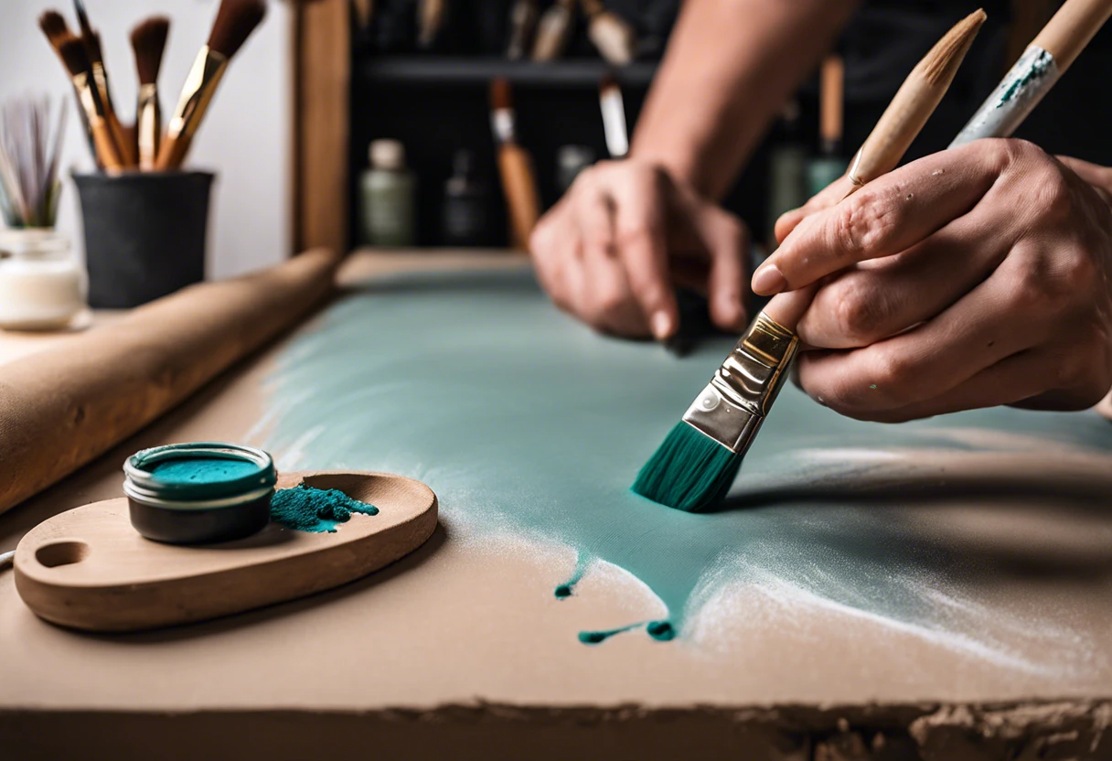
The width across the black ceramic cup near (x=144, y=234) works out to 10.5 centimetres.
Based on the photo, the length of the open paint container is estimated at 4.9 centimetres.
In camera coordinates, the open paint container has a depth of 47.0 centimetres.
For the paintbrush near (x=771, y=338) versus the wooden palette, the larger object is the paintbrush.
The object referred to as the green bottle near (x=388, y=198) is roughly 10.9 centimetres long.
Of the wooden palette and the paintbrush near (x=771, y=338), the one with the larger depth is the paintbrush.
